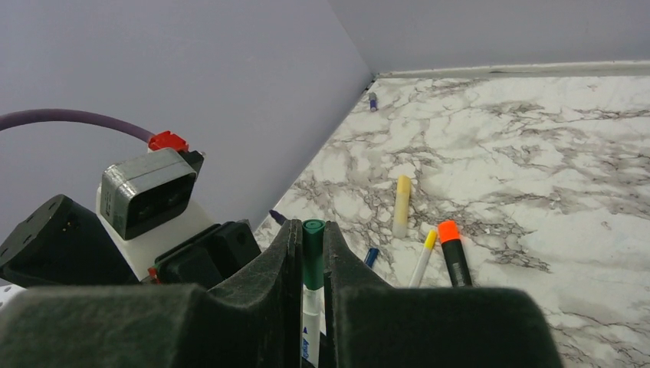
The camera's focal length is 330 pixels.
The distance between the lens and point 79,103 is 0.569 metres.
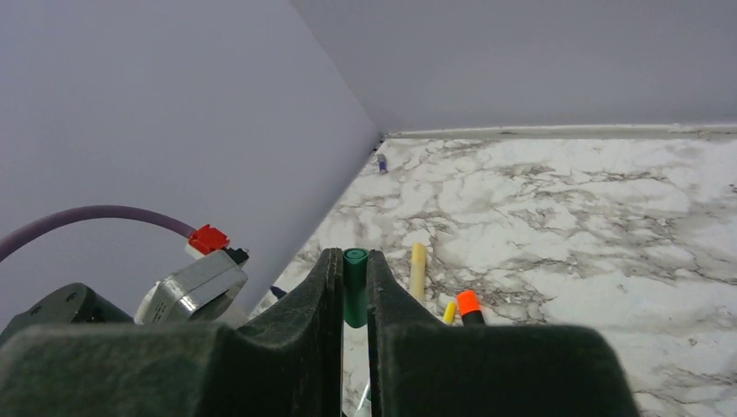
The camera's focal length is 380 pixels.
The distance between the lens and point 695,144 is 0.495 metres.
